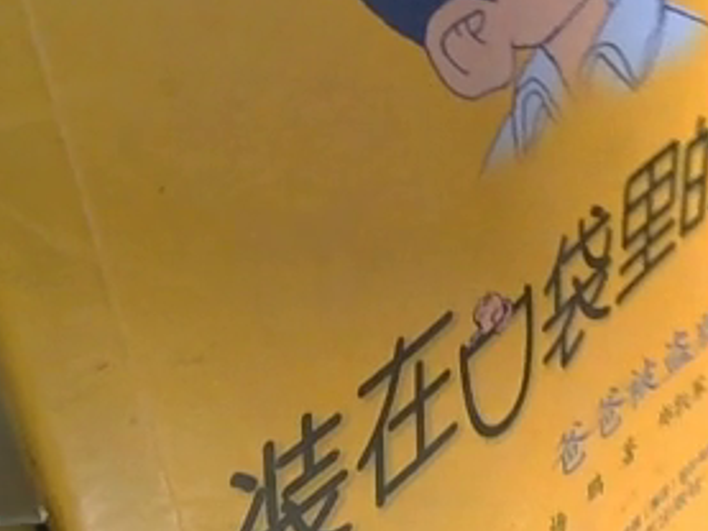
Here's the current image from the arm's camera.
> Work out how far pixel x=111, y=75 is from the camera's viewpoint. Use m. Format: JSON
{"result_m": 0.077}
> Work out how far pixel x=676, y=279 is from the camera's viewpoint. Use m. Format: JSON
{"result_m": 0.133}
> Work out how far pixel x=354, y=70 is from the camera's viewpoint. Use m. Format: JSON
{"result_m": 0.091}
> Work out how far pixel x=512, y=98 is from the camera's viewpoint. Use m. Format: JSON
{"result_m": 0.104}
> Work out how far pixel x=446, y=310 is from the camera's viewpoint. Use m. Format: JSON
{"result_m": 0.107}
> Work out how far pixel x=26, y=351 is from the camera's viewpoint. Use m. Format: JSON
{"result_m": 0.080}
